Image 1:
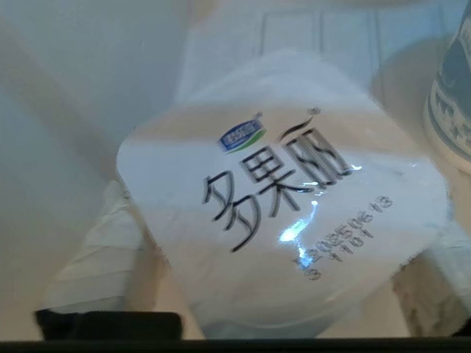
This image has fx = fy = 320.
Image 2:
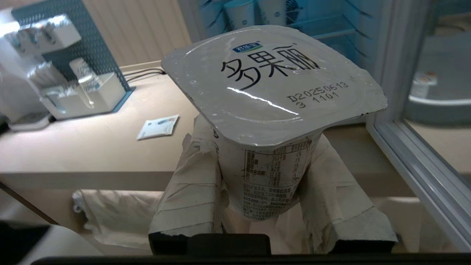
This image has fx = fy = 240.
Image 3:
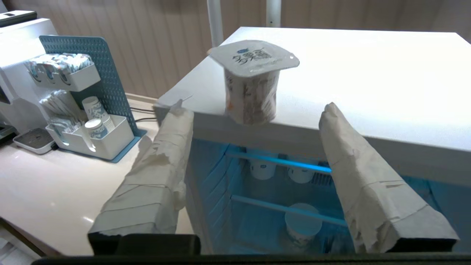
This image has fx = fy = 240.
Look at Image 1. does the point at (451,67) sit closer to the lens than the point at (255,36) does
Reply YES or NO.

YES

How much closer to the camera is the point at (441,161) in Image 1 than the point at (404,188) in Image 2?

35.6 cm

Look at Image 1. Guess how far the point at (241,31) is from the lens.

18.3 cm

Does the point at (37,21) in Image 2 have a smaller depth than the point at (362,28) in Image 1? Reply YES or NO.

NO

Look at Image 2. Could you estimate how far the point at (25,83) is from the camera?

96.7 cm

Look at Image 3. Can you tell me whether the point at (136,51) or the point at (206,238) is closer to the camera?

The point at (206,238)

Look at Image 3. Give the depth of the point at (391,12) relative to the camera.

60.9 cm

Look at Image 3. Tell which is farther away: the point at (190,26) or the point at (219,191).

The point at (190,26)

